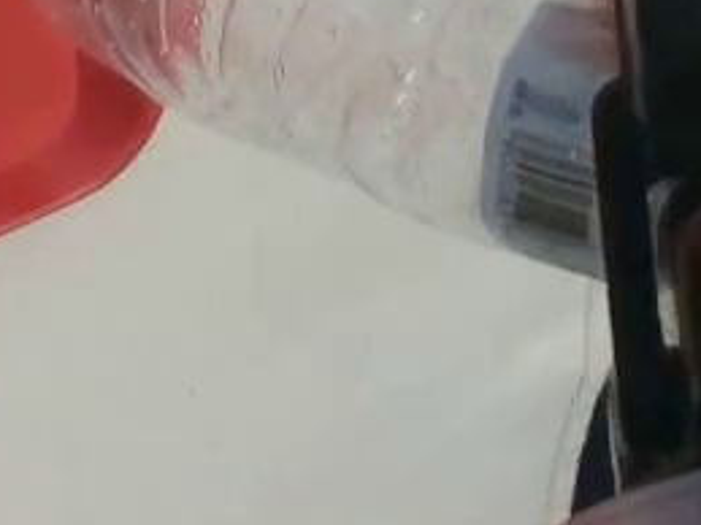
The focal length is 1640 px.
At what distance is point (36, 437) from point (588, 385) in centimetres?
30.5

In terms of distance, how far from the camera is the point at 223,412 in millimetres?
572

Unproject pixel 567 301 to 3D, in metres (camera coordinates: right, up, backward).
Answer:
(0.092, -0.017, -0.693)

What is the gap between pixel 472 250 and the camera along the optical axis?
0.626 meters

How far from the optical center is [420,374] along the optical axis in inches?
25.37

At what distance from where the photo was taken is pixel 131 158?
0.457m

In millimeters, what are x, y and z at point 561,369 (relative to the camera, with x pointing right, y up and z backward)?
(93, -47, -719)

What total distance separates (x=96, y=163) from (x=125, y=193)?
3.6 cm

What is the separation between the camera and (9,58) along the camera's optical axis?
0.434 m

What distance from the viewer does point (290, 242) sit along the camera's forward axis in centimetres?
55.2

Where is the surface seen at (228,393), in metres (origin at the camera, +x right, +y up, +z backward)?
(-0.041, -0.045, -0.569)

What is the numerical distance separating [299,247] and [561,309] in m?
0.176

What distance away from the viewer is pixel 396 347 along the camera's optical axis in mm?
623

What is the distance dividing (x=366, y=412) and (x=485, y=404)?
0.076 meters

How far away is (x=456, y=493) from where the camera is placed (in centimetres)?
71.1

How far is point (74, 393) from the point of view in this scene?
517 mm

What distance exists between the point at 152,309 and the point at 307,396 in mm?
96

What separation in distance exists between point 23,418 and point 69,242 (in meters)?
0.060

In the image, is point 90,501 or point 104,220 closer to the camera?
point 104,220
